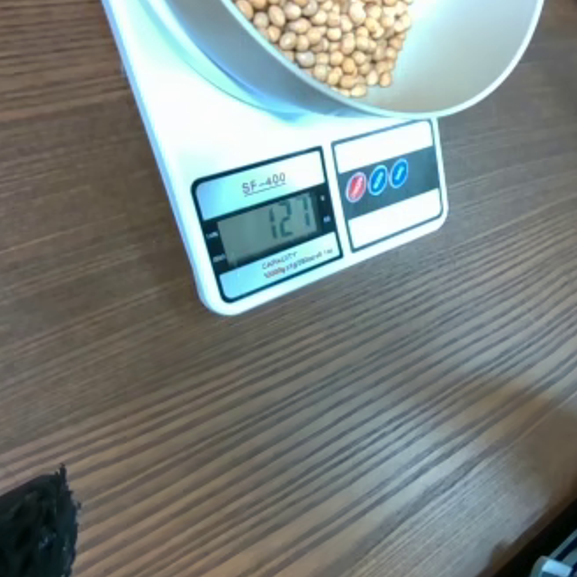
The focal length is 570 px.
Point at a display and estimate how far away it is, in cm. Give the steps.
Location: (259, 229)
Edge pixels: (263, 206), (279, 249)
Apparent size = sqrt((279 - 263)**2 + (249 - 206)**2) = 46 px
Actual size ~ 2.1 cm
Depth = focal length * actual size / apparent size = 570 * 2.1 / 46 = 26.0 cm
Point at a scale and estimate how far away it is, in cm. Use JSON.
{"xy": [306, 190], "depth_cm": 26.7}
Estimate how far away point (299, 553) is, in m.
0.303
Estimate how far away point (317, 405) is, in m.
0.302
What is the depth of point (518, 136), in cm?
37.8
